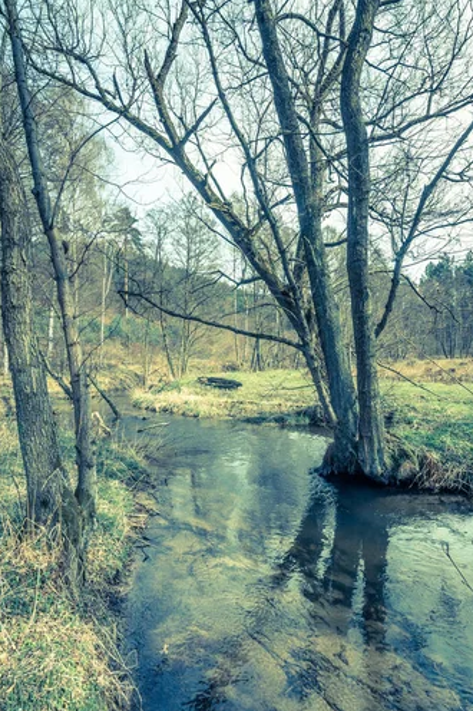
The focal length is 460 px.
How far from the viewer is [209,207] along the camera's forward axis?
6.31 m

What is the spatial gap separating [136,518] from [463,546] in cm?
423

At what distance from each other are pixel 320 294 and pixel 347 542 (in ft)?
12.3

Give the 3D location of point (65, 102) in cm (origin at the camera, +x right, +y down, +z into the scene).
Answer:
(-249, -369, 677)

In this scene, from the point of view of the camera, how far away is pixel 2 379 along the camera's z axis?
18582 millimetres

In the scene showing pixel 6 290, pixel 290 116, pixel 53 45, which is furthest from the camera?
pixel 290 116

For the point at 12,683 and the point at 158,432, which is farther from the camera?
the point at 158,432

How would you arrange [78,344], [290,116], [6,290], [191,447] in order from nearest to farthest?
[6,290]
[78,344]
[290,116]
[191,447]

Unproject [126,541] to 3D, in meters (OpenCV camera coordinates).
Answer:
(-1.33, 2.25, 5.57)

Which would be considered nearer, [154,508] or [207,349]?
[154,508]

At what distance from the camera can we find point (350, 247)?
23.1 ft

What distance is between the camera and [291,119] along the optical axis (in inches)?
270

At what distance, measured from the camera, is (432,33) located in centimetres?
617

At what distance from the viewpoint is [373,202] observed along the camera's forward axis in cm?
644

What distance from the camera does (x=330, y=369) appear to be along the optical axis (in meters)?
7.76

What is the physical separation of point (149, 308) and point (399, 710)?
4.72m

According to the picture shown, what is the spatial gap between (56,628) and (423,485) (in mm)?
6238

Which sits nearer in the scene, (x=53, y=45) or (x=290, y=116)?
(x=53, y=45)

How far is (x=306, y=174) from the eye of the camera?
6665mm

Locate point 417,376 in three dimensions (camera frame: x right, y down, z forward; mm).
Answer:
(8233, 942, 20764)

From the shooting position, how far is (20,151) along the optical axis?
10236 millimetres

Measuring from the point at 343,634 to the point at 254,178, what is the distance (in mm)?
5097

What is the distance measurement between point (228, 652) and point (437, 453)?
5.55 m
